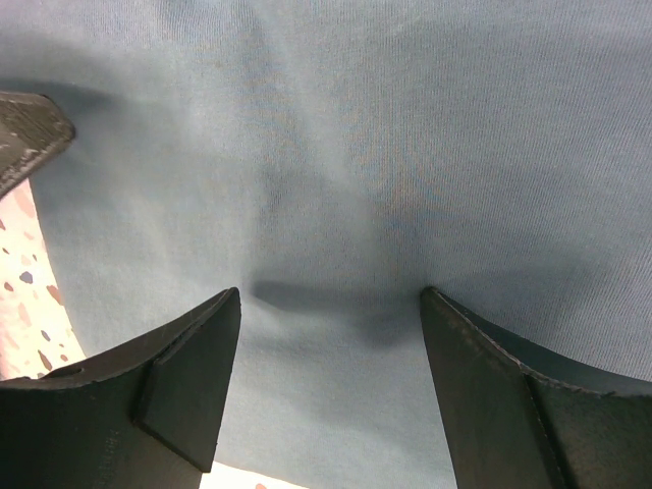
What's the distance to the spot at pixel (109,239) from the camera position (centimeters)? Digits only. 17.6
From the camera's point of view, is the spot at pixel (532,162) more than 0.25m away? no
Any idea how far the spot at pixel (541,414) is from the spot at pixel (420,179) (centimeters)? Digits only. 7.4
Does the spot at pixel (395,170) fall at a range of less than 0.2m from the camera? yes
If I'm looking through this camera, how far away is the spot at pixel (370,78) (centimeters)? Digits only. 11.2
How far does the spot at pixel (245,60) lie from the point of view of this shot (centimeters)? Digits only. 12.3
